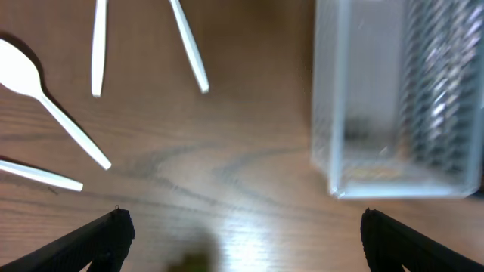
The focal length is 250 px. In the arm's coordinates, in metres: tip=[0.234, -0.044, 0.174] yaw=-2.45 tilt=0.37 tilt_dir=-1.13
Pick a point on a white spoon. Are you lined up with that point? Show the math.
White spoon: pixel (19, 72)
Where the gripper would land: (227, 150)
Offset right in the picture ~ -0.215 m
Offset up in the picture ~ 0.082 m
Picture right, in the arm's axes = (cos(yaw), sin(yaw)) = (cos(-2.45), sin(-2.45)) = (-0.770, -0.638)
Picture up, in the arm's axes = (-sin(yaw), cos(yaw)) = (0.638, -0.770)
Move = offset right * picture right + offset up * picture up = -0.215 * (-0.770, -0.638) + 0.082 * (0.638, -0.770) = (0.218, 0.074) m
New position = tip + move = (0.234, -0.044) + (0.218, 0.074) = (0.452, 0.030) m
Length of the move = sqrt(0.218**2 + 0.074**2) = 0.230 m
Lined up (within 0.02 m)? 0.230 >= 0.02, so no
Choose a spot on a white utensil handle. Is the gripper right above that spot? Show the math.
White utensil handle: pixel (78, 134)
Where the gripper would land: (227, 150)
Offset right in the picture ~ -0.165 m
Offset up in the picture ~ 0.017 m
Picture right, in the arm's axes = (cos(yaw), sin(yaw)) = (cos(-2.45), sin(-2.45)) = (-0.770, -0.638)
Picture up, in the arm's axes = (-sin(yaw), cos(yaw)) = (0.638, -0.770)
Move = offset right * picture right + offset up * picture up = -0.165 * (-0.770, -0.638) + 0.017 * (0.638, -0.770) = (0.138, 0.092) m
New position = tip + move = (0.234, -0.044) + (0.138, 0.092) = (0.372, 0.048) m
Length of the move = sqrt(0.138**2 + 0.092**2) = 0.166 m
Lined up (within 0.02 m)? 0.166 >= 0.02, so no
